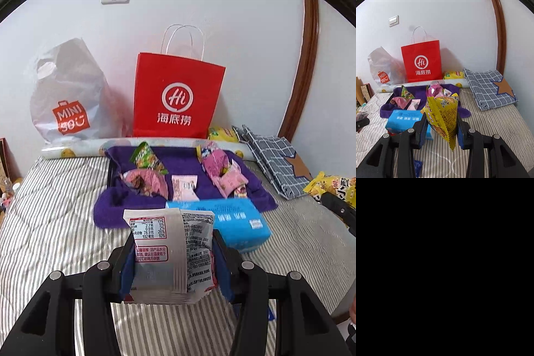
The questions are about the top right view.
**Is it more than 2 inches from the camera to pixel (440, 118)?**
Yes.

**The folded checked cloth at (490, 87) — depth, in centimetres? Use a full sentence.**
The estimated depth of the folded checked cloth at (490, 87) from the camera is 41.4 centimetres.

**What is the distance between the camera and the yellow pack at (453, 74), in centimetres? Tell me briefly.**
The depth of the yellow pack at (453, 74) is 53.9 centimetres.

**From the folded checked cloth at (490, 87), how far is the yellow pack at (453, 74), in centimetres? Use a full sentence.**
Going straight from the folded checked cloth at (490, 87) to the yellow pack at (453, 74) covers 24.5 centimetres.

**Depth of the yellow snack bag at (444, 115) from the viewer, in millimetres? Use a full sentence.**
The yellow snack bag at (444, 115) is at a depth of 83 millimetres.

